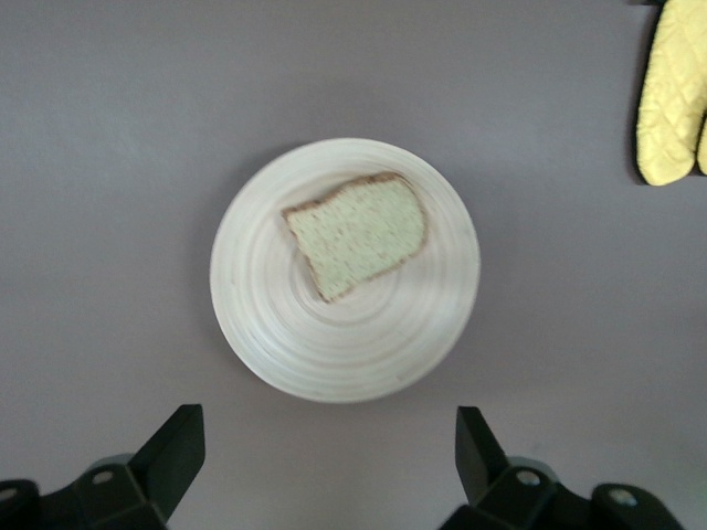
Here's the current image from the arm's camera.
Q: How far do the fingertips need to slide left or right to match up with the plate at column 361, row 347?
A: 15 mm right
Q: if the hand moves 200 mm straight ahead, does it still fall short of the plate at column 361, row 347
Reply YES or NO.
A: YES
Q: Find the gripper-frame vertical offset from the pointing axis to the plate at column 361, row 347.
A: 63 mm down
